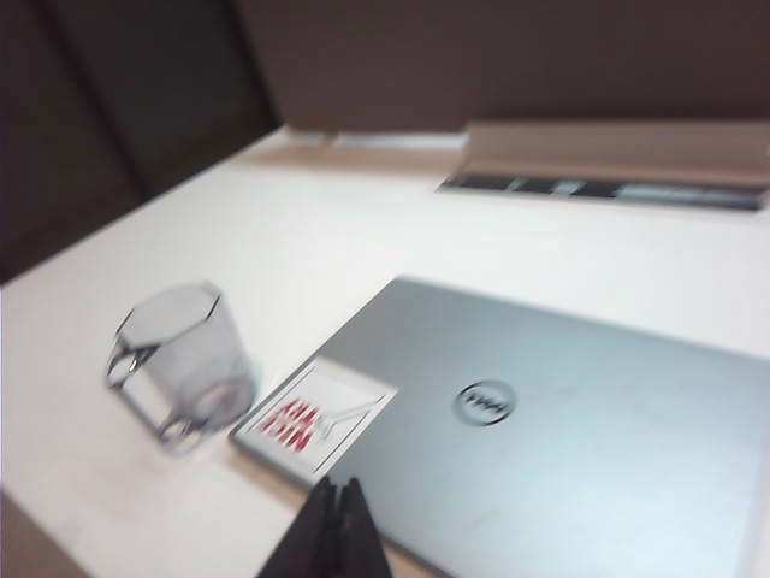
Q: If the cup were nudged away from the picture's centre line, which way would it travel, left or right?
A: Left
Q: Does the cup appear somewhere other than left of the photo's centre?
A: No
